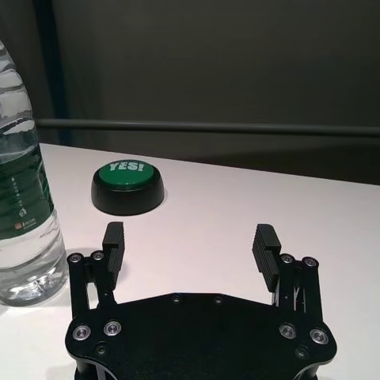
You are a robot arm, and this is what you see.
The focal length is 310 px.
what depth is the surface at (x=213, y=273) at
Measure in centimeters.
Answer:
27.4
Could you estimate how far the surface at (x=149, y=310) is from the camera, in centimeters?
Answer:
10.7
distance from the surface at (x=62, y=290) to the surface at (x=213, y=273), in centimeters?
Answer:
12.9
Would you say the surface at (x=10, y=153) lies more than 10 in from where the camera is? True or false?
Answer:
false
